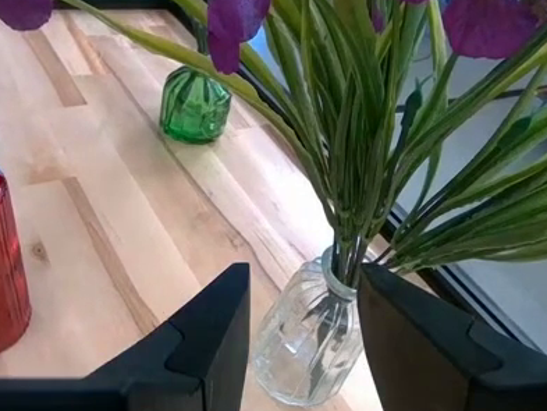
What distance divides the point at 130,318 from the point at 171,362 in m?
0.262

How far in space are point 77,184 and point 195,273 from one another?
12.9 cm

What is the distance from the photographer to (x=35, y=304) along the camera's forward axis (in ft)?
0.959

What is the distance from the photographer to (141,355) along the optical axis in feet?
0.204

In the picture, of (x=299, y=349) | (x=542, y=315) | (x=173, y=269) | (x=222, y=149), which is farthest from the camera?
(x=542, y=315)

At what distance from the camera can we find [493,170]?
0.502 ft

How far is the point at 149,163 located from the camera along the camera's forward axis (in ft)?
1.366

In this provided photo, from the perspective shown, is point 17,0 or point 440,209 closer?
point 17,0

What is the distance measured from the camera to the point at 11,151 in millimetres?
380

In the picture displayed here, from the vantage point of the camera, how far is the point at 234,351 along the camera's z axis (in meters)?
0.076

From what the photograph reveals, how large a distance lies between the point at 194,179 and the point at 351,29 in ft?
1.040

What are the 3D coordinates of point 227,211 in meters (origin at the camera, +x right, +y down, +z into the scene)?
(-0.041, 0.005, 0.400)

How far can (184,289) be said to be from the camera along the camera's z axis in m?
0.332

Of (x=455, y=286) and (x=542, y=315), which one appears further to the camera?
(x=542, y=315)

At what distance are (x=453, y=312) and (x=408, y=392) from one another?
1.6 centimetres

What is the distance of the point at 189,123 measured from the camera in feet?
1.420

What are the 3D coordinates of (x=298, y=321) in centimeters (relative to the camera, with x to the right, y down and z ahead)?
(1.4, 6.3, 24.4)

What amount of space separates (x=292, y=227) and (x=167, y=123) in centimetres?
16.1

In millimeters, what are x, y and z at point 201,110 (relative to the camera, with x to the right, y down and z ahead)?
(-68, -89, 426)

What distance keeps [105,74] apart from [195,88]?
0.139 metres

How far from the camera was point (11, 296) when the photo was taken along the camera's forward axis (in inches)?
9.89

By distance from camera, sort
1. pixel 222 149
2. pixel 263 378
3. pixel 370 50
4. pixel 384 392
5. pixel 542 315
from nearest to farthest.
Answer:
pixel 384 392, pixel 370 50, pixel 263 378, pixel 222 149, pixel 542 315
